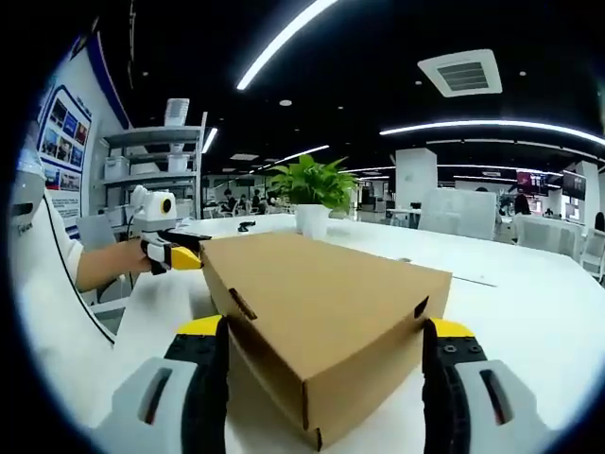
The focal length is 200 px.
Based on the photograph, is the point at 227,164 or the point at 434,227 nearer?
the point at 434,227

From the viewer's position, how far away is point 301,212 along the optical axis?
0.82 metres

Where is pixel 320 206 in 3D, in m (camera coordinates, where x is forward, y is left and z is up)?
(0.804, -0.013, 0.099)

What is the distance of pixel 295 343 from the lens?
0.07 m

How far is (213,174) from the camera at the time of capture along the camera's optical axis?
17.112 feet

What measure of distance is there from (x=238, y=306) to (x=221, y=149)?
5.90 metres

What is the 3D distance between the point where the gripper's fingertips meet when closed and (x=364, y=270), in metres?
0.04

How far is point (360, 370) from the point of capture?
0.07 m

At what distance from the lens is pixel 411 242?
2.322 feet

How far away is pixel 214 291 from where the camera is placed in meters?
0.17

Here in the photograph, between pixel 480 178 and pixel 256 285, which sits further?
pixel 480 178

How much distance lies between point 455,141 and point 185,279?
532.5cm

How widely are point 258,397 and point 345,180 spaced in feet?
2.55

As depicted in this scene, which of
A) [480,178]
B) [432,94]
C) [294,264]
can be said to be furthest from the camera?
[480,178]

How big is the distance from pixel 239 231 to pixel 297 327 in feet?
2.87

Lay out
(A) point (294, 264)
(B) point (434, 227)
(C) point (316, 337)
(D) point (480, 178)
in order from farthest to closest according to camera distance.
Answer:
(D) point (480, 178) → (B) point (434, 227) → (A) point (294, 264) → (C) point (316, 337)

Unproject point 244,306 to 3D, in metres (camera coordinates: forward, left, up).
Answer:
(0.098, 0.040, -0.041)

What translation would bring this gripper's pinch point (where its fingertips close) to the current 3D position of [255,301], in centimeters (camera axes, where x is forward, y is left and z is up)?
(-2.3, 4.7, 1.5)

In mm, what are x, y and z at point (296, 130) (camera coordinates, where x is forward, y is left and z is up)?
(4141, 488, 2293)

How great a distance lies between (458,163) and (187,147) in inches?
263.53

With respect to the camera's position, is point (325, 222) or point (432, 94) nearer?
point (325, 222)

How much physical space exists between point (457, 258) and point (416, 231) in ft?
1.70

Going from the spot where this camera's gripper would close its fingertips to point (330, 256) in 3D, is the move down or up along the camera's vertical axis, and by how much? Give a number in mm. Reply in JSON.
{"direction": "up", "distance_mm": 30}

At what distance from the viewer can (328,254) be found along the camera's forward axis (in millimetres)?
200

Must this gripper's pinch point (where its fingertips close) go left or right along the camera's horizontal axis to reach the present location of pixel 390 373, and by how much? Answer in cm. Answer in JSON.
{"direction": "right", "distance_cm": 3.1}

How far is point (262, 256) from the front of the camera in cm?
19.4

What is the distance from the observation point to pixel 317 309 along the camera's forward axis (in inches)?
3.84
